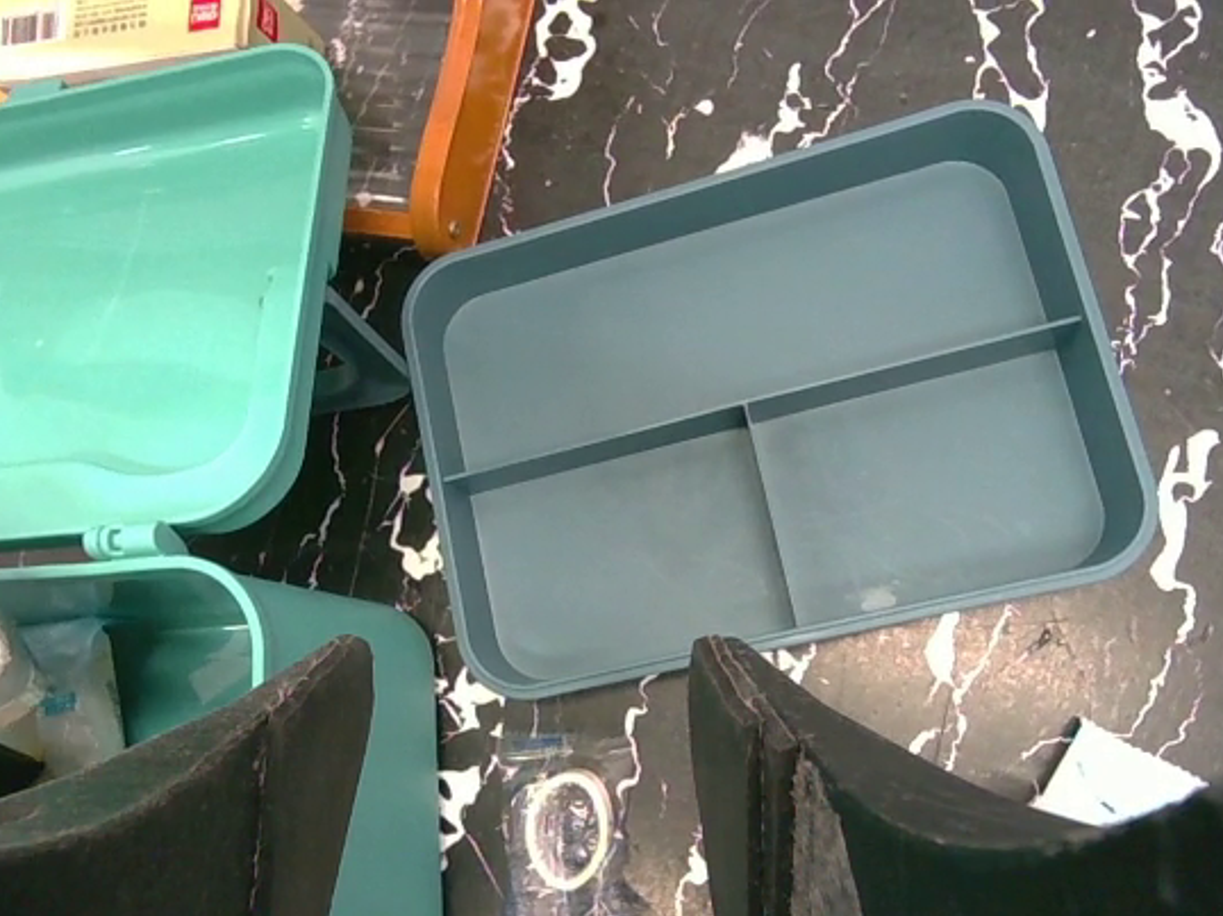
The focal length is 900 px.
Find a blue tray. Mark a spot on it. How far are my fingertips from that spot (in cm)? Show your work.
Where the fingertips would meet: pixel (528, 652), depth ≈ 14.9 cm
Blue tray: pixel (799, 396), depth ≈ 29.2 cm
Ahead = object depth - fingertip depth = 29.2 - 14.9 = 14.3 cm
Right of the fingertips ≈ 8.1 cm
Down from the fingertips ≈ -6.7 cm
Total distance = √(ahead² + right² + down²) = √(14.3² + 8.1² + (-6.7)²) = 17.7 cm
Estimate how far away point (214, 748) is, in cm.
9.3
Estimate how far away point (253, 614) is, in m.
0.203
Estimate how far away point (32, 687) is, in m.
0.201
